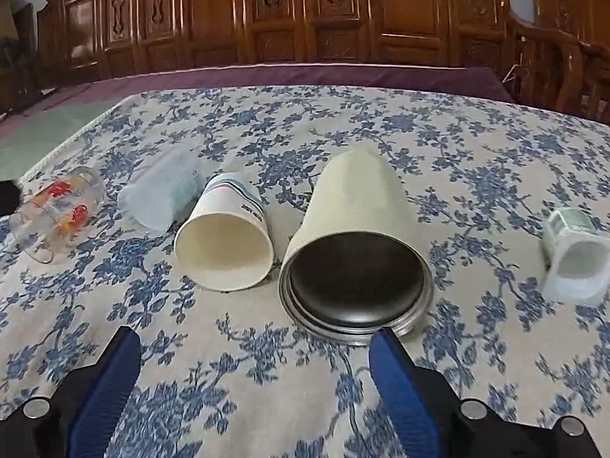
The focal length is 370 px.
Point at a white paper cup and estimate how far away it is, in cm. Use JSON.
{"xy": [225, 249], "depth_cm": 27.4}
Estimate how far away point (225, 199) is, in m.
0.270
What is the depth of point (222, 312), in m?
0.272
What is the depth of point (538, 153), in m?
0.379
